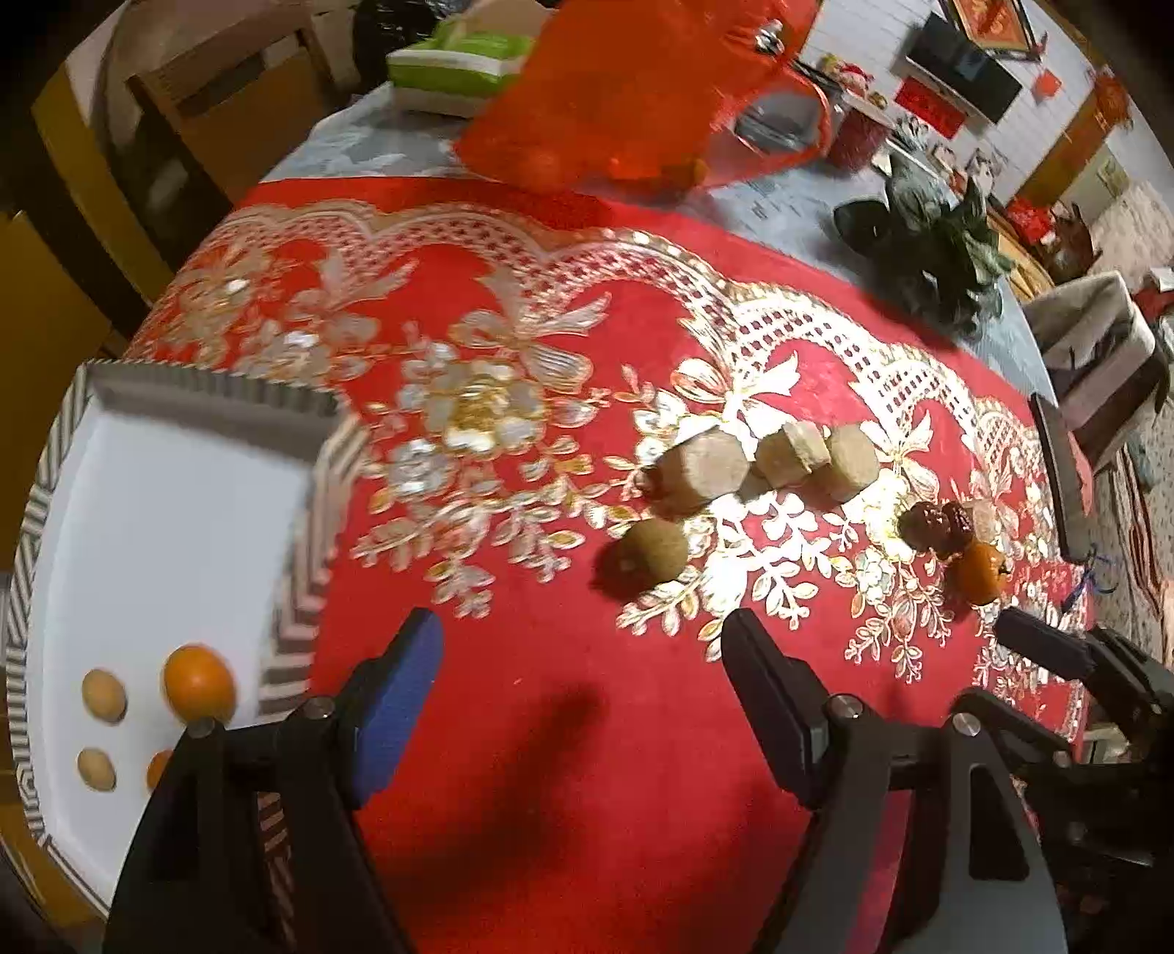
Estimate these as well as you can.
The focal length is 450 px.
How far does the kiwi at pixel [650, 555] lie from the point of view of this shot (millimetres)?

Roughly 154mm.

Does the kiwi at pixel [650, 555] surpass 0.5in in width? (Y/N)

Y.

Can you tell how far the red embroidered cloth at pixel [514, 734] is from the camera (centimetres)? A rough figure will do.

The depth is 15cm.

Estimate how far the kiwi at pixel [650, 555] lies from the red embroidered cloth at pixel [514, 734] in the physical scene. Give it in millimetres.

They're about 82mm apart.

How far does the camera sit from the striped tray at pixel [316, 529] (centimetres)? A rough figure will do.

Depth: 13cm.

